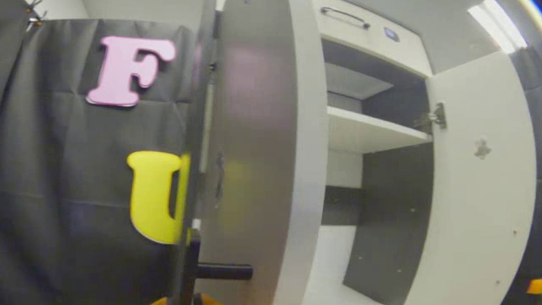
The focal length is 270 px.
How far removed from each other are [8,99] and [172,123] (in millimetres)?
535

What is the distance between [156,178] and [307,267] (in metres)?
0.668

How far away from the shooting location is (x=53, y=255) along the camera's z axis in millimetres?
474

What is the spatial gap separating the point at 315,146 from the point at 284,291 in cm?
6.2

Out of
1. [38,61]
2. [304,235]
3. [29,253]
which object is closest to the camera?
[304,235]

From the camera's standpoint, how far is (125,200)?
63.1 centimetres

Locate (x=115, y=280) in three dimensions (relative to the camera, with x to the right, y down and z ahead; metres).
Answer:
(-0.388, 0.394, 0.553)

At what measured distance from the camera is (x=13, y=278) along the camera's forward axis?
1.265 ft

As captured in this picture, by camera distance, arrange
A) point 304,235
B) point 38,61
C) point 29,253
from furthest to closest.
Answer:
point 38,61 > point 29,253 > point 304,235

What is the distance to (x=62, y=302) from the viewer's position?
0.448m

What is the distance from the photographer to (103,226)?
0.578 metres

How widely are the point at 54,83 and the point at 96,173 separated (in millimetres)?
361

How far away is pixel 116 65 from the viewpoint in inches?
28.28

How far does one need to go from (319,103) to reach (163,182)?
26.18 inches

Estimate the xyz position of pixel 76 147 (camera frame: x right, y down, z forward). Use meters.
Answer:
(-0.520, -0.022, 0.588)

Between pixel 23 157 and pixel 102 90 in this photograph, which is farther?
pixel 102 90

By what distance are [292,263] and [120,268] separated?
2.266 ft

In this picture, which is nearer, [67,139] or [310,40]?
[310,40]

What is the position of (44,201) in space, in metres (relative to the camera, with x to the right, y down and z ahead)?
(-0.573, 0.144, 0.499)

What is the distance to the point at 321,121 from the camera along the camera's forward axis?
0.102m

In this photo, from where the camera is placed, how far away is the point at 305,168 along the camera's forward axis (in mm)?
97

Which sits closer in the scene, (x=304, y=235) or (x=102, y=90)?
(x=304, y=235)

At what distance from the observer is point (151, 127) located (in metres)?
0.725
